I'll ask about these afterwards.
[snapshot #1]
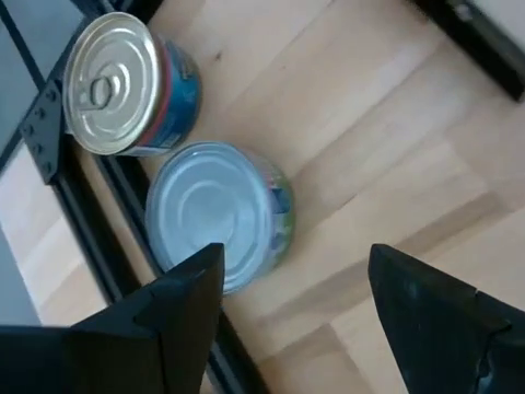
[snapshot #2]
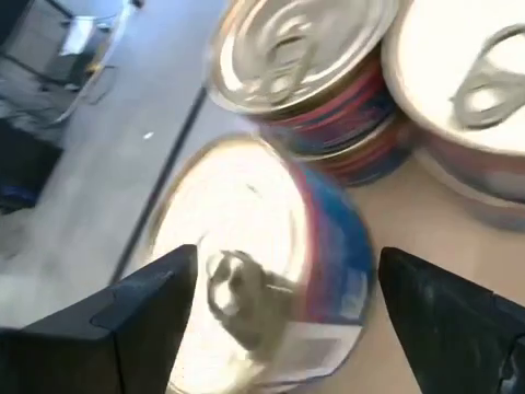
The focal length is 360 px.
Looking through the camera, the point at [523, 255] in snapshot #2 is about 144 mm away.
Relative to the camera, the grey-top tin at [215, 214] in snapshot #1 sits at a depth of 186 mm.
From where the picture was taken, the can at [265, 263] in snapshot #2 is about 109 mm away.
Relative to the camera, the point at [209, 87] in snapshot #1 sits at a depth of 231 mm.
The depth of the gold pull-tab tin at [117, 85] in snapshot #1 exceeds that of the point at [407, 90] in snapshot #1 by 35 mm.
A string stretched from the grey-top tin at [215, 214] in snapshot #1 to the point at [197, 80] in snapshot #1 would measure 98 mm.
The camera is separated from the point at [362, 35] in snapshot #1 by 187 mm.
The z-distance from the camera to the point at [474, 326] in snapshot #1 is 62 mm.
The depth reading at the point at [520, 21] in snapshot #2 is 97 mm.
